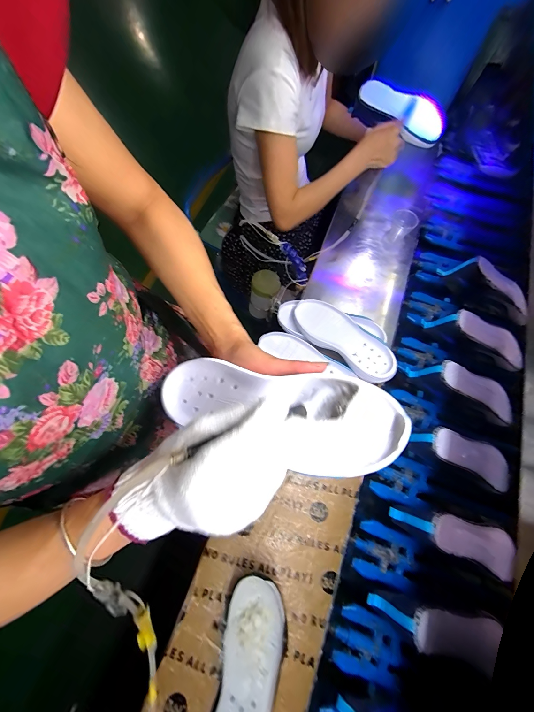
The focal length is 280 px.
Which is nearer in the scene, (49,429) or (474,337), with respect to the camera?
(49,429)

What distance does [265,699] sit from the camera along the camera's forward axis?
0.435 meters

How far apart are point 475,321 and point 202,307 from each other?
0.624 metres

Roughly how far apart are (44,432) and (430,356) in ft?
2.421

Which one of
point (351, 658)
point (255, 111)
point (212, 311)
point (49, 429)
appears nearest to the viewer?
point (49, 429)

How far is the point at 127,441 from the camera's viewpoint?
348mm

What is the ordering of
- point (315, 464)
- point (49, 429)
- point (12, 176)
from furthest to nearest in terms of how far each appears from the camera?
point (315, 464) → point (49, 429) → point (12, 176)

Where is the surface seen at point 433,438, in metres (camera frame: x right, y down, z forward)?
(0.310, 0.151, 0.529)

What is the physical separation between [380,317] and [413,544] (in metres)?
0.472

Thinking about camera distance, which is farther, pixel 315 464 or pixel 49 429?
pixel 315 464

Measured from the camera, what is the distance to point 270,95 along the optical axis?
541 millimetres

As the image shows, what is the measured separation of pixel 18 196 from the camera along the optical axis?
15.4cm

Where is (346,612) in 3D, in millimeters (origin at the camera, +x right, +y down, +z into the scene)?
(143, 460, 518)

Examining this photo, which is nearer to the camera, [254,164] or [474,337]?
[474,337]

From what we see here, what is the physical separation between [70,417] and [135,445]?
0.534ft

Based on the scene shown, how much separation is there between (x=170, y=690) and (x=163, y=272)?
627 mm

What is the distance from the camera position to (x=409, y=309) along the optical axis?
74.4 cm

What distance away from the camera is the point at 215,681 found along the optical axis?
1.490 feet

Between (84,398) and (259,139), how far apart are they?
25.31 inches

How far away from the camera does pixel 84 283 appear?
0.638 ft

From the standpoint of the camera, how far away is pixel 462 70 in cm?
95.9

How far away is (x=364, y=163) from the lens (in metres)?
0.653

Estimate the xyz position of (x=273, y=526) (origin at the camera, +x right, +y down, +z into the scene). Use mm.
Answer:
(13, 312, 526)
